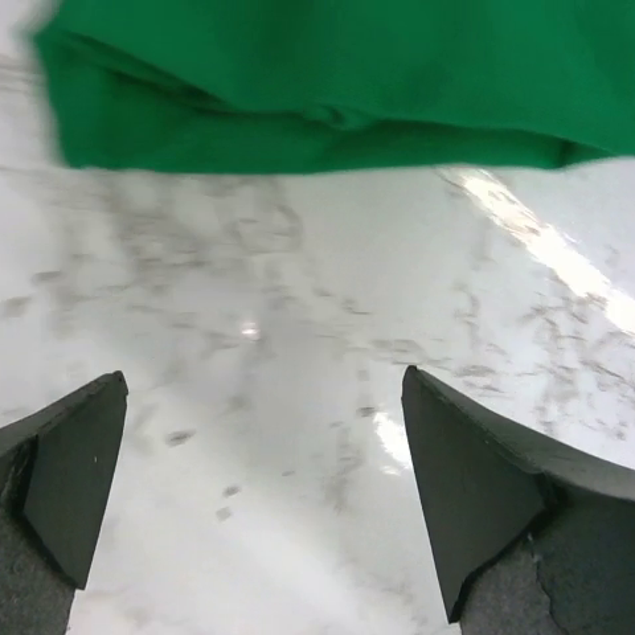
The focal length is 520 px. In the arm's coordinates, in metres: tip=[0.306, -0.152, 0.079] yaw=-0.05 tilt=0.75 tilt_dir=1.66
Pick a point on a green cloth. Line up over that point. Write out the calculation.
Green cloth: pixel (217, 86)
Spot straight below the gripper: (284, 340)
Gap right in the picture ≈ -0.019 m
Gap up in the picture ≈ 0.090 m
Picture right, in the arm's axes = (cos(yaw), sin(yaw)) = (cos(-0.05), sin(-0.05)) = (0.999, -0.050)
Picture up, in the arm's axes = (-sin(yaw), cos(yaw)) = (0.050, 0.999)
Move = gap right · picture right + gap up · picture up = -0.019 · (0.999, -0.050) + 0.090 · (0.050, 0.999) = (-0.014, 0.091) m
Target = tip + move = (0.306, -0.152) + (-0.014, 0.091) = (0.292, -0.061) m
Distance to move = √((-0.014)² + 0.091²) = 0.092 m
Lined up before the move (within 0.02 m)? 0.092 ≥ 0.02, so no
